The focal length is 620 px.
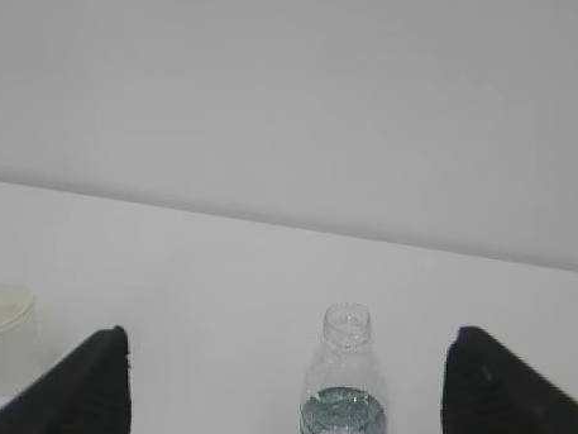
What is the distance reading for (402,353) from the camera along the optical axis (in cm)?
56.3

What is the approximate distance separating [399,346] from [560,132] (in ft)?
0.85

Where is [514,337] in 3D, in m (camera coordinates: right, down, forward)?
(0.209, 0.111, 0.578)

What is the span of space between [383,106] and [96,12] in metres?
0.32

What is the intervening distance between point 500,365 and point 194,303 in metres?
0.55

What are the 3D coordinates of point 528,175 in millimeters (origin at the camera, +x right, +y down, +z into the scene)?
(244, -43, 637)

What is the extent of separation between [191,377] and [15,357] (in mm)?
144

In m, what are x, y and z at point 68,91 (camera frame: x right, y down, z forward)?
(-0.263, -0.150, 0.745)

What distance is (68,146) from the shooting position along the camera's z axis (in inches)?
31.34

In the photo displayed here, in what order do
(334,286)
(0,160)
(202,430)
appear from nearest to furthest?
(202,430)
(334,286)
(0,160)

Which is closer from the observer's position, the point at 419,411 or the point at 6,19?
the point at 419,411

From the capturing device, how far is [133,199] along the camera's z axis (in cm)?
81.9

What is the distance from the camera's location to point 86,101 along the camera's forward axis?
74.7 centimetres

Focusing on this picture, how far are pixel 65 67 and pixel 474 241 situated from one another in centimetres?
51.2

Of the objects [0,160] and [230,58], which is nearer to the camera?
[230,58]

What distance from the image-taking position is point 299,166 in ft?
2.34

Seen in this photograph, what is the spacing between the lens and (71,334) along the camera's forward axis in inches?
23.53

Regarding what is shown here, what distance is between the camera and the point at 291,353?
56.8 centimetres

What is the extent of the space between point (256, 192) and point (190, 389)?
283 millimetres

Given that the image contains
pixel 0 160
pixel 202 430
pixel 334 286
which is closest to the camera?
pixel 202 430

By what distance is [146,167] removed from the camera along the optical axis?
30.73 inches

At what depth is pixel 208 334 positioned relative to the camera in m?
0.59
